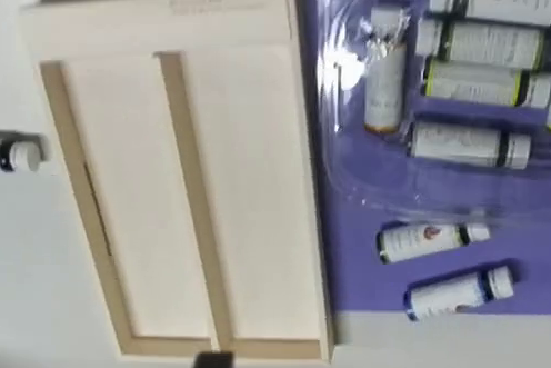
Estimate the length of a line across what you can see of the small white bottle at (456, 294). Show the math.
True span ≈ 7.9 cm
Opposite edges: (405, 306), (514, 281)
Span in the image = √((514 - 405)² + (306 - 281)²) = 112 px
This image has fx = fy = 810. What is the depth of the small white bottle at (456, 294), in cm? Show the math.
Depth = focal length · true span / span in the image = 810 · 7.9 / 112 = 57.1 cm
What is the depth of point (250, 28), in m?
0.513
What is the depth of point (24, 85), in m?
0.583
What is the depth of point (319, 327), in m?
0.628
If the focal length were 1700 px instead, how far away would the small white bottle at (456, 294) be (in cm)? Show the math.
Depth = focal length · true span / span in the image = 1700 · 7.9 / 112 = 119.9 cm
